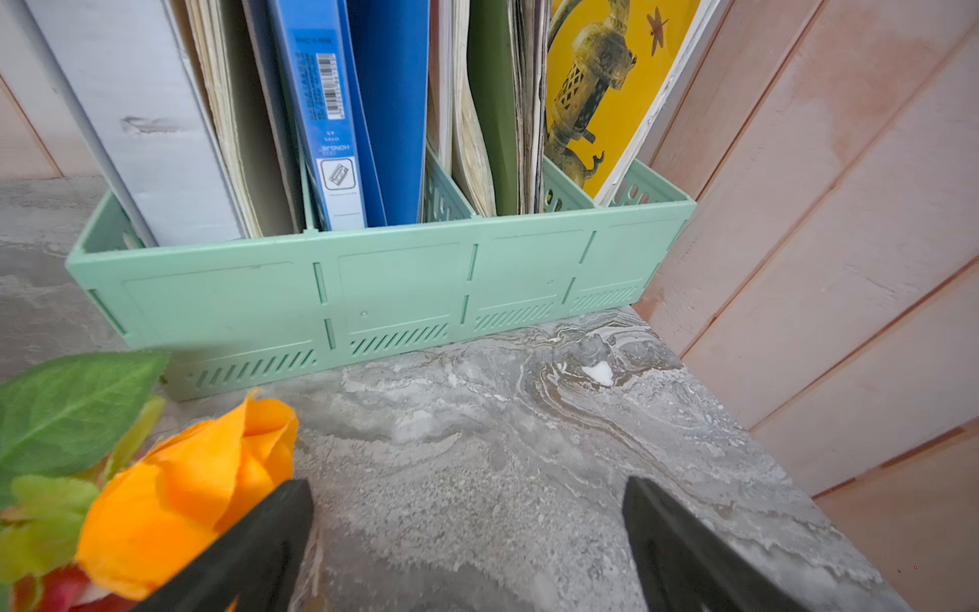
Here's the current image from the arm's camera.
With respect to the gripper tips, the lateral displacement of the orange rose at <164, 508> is 9.3 cm left.
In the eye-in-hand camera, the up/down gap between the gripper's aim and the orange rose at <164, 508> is 1.1 cm down.
